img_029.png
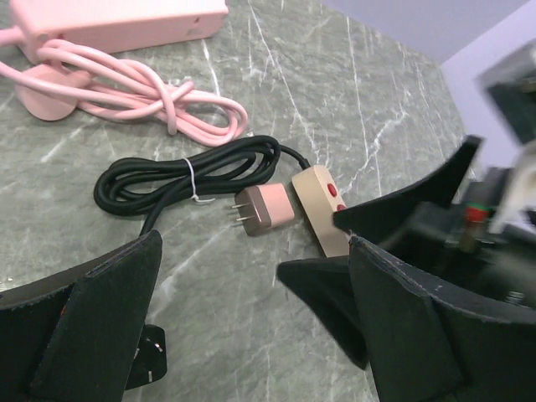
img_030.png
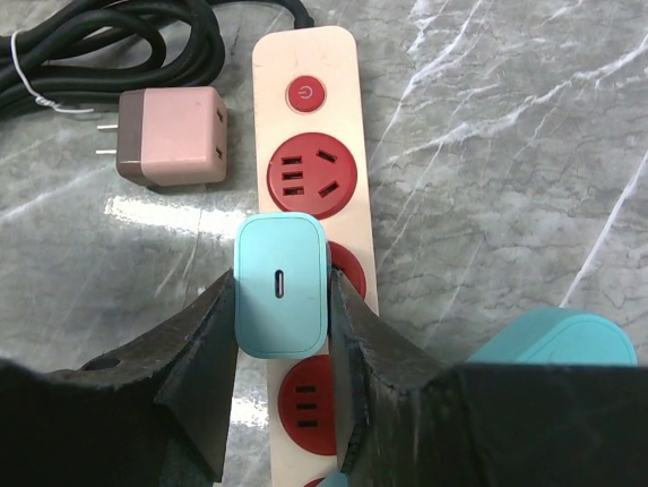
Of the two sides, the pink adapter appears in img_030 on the left.
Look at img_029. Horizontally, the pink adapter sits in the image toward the left.
